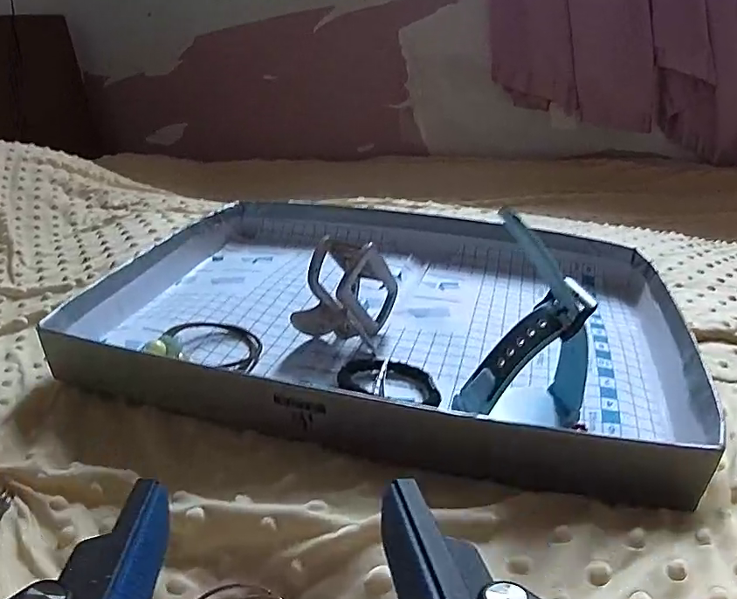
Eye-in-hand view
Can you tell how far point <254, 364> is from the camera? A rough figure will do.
Point <254, 364> appears at a camera distance of 28 centimetres.

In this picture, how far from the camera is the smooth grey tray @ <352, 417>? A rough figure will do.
The smooth grey tray @ <352, 417> lies at roughly 21 centimetres from the camera.

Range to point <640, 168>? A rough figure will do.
The scene depth at point <640, 168> is 97 centimetres.

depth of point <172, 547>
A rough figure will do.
Point <172, 547> sits 18 centimetres from the camera.

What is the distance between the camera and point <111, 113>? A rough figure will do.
Measured from the camera, point <111, 113> is 127 centimetres away.

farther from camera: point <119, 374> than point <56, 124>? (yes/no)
no

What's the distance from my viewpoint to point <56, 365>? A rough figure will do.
The camera's distance to point <56, 365> comes out to 26 centimetres.

